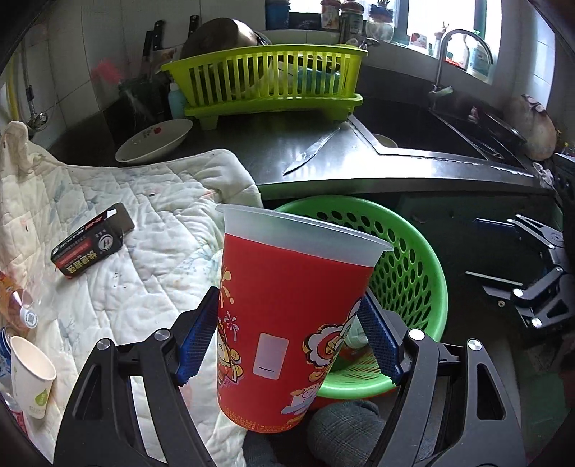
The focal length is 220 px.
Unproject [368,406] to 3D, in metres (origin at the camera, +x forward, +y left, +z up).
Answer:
(0.255, -0.126, -0.277)

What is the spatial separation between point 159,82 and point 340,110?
1.696 feet

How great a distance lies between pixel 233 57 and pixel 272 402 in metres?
0.474

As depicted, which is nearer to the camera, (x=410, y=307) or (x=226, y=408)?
(x=226, y=408)

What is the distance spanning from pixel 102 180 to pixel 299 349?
435mm

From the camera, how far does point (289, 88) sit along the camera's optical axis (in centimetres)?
38.8

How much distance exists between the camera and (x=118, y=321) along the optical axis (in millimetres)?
158

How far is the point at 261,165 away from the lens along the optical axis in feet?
1.084

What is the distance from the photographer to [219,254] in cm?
25.9

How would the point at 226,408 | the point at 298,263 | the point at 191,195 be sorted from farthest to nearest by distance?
1. the point at 191,195
2. the point at 226,408
3. the point at 298,263

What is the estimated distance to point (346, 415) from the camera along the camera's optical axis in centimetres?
22.0

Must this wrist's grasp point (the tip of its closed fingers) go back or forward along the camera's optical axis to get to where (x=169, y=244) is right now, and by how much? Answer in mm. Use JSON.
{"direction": "forward", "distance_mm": 86}

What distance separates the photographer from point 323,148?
36.5cm

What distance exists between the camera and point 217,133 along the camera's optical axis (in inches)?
16.36

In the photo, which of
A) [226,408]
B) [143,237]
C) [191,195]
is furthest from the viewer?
[191,195]

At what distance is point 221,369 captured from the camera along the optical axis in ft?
0.312

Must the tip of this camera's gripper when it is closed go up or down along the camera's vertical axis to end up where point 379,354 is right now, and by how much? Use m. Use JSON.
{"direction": "down", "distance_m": 0.018}

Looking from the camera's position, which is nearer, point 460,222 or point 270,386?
point 270,386

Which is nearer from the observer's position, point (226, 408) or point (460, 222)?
point (226, 408)

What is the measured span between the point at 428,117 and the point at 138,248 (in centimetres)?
91.6

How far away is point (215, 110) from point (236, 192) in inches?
9.48

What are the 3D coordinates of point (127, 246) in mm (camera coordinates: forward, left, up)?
(217, 196, -17)

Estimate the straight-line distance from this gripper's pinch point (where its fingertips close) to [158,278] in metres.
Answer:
0.147

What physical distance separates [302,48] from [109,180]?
429mm

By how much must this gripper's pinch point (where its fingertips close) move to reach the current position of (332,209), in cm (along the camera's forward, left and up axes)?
(19.9, -6.5, 6.9)

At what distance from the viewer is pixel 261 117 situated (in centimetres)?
46.4

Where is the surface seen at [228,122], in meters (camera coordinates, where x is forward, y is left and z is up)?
(0.453, 0.142, 0.253)
